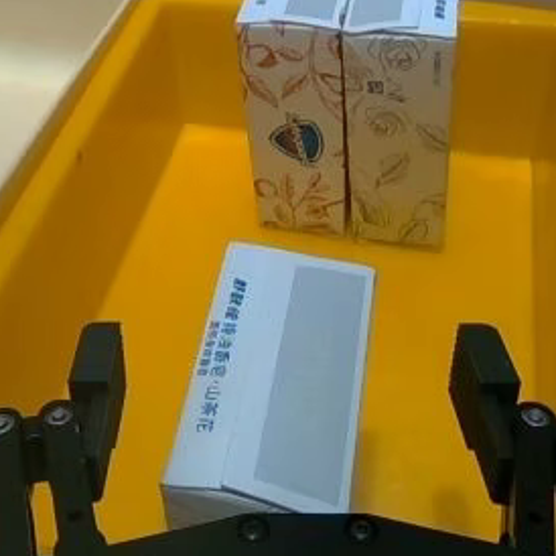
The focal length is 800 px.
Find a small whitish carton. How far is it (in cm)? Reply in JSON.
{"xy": [402, 17], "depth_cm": 24.8}
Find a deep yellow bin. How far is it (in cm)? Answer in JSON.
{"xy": [126, 214], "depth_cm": 31.9}
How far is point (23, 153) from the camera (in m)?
0.257
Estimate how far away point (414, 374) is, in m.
0.277
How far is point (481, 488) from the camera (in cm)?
24.7
